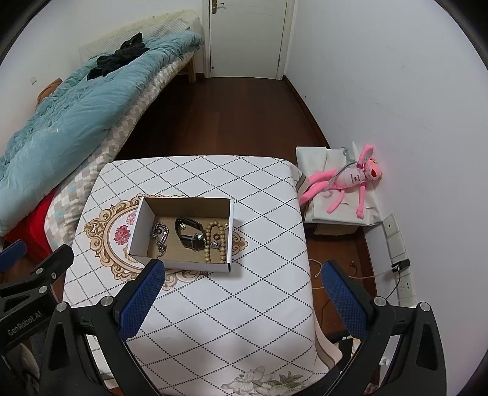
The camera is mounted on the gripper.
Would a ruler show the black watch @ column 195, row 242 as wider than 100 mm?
No.
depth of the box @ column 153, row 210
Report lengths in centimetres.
36.1 cm.
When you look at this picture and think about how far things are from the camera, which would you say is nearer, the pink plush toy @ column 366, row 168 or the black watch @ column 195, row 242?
The black watch.
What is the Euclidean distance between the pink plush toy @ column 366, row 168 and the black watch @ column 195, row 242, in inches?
27.5 in.
